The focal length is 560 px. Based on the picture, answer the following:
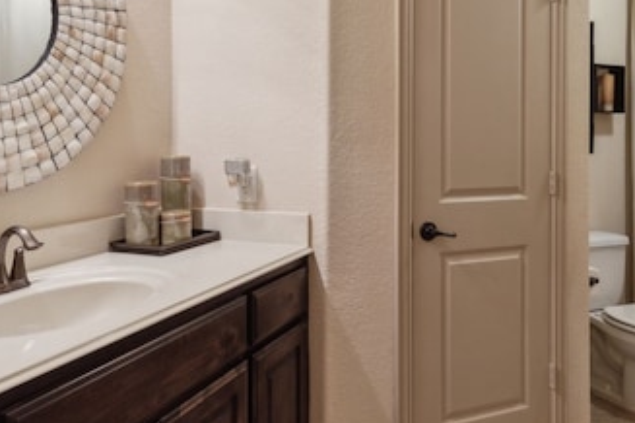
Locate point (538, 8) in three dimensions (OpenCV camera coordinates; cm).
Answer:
(85, -78, 202)

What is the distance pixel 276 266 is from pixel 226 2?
3.06ft

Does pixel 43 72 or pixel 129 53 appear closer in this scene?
pixel 43 72

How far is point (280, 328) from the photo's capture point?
1668 mm

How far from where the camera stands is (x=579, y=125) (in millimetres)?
2150

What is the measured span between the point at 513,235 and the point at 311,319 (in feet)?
2.72

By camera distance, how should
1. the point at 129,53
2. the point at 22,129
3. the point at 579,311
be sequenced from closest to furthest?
the point at 22,129, the point at 129,53, the point at 579,311

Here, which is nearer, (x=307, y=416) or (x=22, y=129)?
(x=22, y=129)

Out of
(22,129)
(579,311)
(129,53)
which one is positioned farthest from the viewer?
(579,311)

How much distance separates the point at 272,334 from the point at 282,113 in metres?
0.70

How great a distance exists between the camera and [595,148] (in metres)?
3.00

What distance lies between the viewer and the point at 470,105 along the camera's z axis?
1.97 metres

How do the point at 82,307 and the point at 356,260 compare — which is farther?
the point at 356,260

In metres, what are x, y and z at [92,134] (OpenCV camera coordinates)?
(-0.67, -0.24, 1.66)

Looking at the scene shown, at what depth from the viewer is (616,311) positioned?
2691mm

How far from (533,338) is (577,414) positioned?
1.28 ft

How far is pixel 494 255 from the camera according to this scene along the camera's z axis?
2.09 meters

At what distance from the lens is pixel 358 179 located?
1.84 metres

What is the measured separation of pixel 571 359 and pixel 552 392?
0.49ft

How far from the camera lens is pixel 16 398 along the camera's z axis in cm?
90

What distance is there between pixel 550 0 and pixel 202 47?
4.36 feet

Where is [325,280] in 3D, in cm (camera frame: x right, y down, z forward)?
(3, 21, 185)

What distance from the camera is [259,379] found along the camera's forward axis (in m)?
1.56
